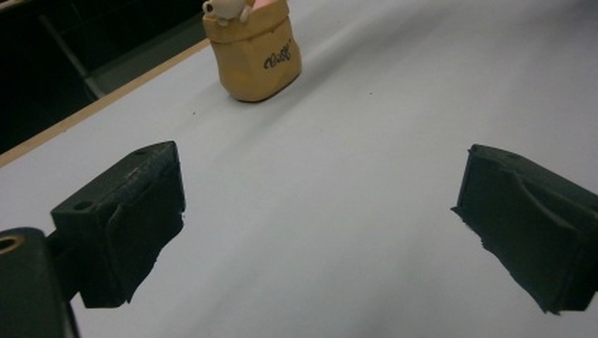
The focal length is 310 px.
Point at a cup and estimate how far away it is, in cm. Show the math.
Position in the image: (255, 58)
Endpoints: (215, 55), (292, 36)
Size in the image = √((292 − 215)² + (55 − 36)²) = 79 px
True size ≈ 7.3 cm
Distance = focal length × true size / size in the image = 310 × 7.3 / 79 = 28.6 cm
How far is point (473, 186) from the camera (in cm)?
8.5
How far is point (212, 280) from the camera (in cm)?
16.7
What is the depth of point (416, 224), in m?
0.163
